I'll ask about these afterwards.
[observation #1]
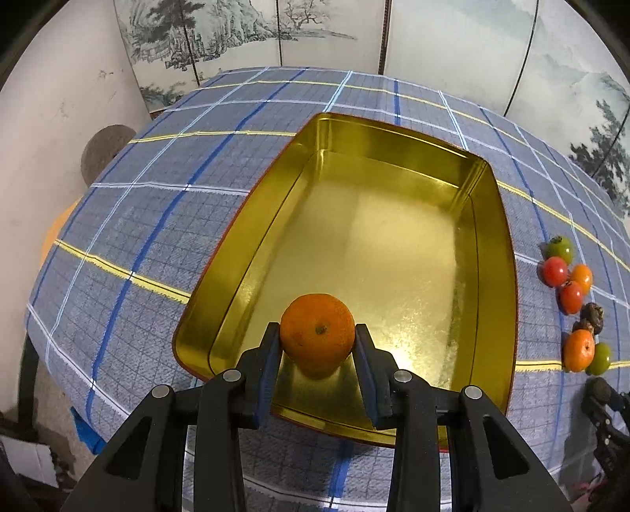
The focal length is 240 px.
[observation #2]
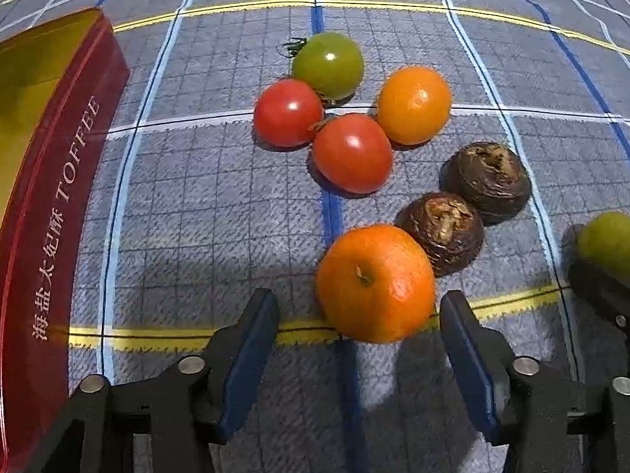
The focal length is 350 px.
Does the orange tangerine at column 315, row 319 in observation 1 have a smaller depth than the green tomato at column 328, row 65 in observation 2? Yes
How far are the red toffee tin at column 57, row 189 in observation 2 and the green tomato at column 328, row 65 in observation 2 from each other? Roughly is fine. 14 cm
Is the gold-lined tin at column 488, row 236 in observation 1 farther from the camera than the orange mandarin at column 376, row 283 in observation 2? Yes
